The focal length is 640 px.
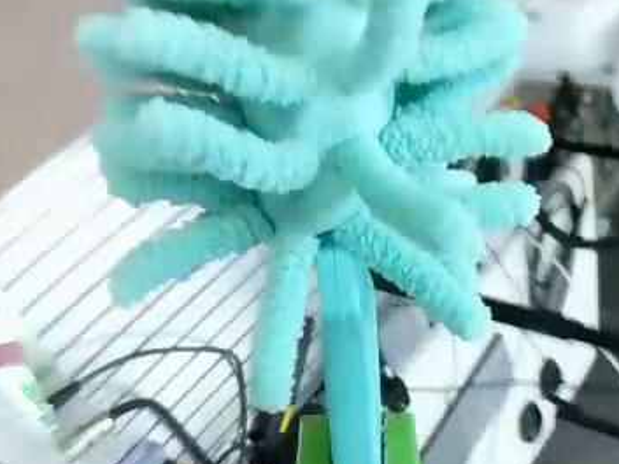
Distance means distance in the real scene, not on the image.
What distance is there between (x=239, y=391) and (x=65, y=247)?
0.297 metres

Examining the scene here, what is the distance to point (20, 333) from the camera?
538 mm

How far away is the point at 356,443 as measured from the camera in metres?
0.113

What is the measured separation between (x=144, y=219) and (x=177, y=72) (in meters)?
0.557

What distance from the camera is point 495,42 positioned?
0.350ft

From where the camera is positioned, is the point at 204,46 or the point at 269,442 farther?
the point at 269,442

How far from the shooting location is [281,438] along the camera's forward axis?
78.1 cm

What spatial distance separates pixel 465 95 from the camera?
0.111 m

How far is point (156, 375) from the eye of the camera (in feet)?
2.191

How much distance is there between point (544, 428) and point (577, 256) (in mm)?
397

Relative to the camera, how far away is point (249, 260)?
2.434 feet

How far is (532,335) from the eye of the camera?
111.7 centimetres

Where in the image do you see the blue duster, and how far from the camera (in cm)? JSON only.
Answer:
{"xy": [327, 83], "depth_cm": 9.7}

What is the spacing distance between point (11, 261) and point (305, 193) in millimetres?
509

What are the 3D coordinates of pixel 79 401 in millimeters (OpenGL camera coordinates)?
(-219, -155, -559)

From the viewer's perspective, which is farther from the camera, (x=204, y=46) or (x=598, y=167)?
(x=598, y=167)

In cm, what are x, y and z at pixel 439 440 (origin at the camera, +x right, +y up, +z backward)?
(19.8, -31.9, -92.5)

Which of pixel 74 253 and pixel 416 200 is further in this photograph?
pixel 74 253
